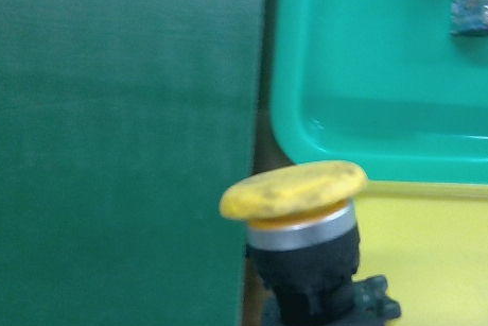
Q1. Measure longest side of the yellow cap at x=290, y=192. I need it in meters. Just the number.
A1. 0.041

